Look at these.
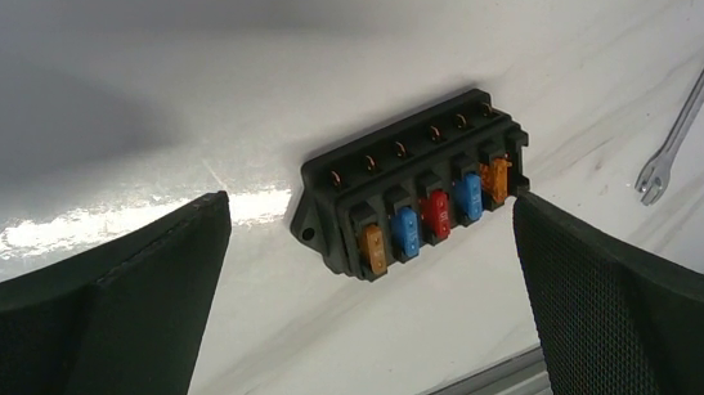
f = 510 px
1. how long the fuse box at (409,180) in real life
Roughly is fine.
Around 10 centimetres.
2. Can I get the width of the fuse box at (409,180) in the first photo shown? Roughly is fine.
Around 5 centimetres.
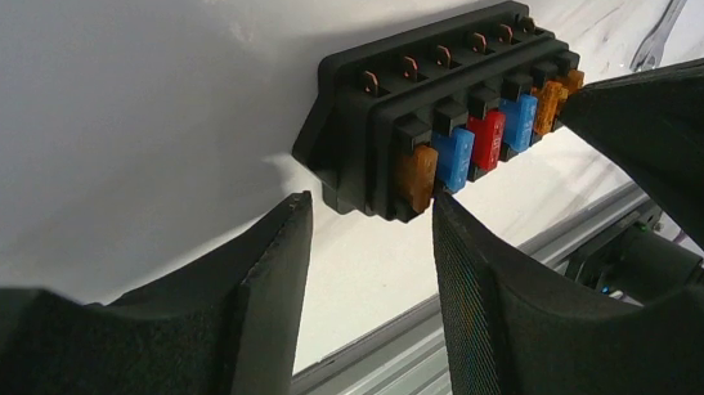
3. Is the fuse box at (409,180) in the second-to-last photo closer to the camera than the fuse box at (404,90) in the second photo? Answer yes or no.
No.
